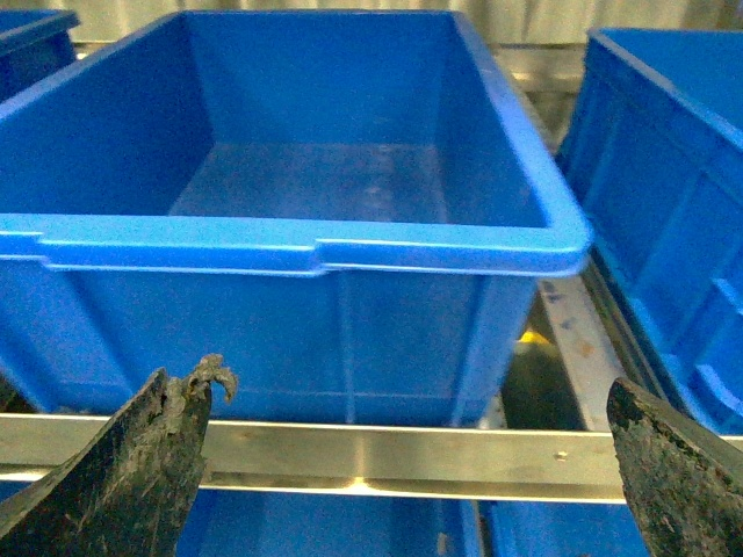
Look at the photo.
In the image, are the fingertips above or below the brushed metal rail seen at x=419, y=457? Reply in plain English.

The fingertips appear above the brushed metal rail seen at x=419, y=457 in the image.

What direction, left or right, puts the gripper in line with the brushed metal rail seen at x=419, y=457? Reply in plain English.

right

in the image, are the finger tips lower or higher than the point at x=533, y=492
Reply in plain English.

The finger tips are higher in the image.

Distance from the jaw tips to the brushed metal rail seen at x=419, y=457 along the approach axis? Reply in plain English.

Estimated 12 centimetres.

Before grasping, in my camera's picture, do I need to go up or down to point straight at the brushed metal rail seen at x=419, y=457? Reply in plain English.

That's a move down.

